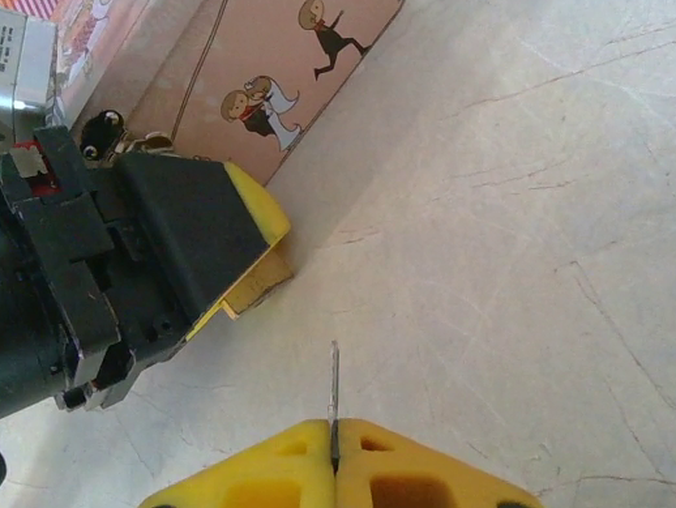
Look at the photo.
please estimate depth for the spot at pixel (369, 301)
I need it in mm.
178 millimetres

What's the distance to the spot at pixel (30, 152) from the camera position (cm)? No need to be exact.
14 centimetres

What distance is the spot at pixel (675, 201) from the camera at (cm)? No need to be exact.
12 centimetres

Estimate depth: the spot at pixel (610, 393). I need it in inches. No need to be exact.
5 inches

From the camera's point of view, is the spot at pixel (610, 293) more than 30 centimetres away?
No

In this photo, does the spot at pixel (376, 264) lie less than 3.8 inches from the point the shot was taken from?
No

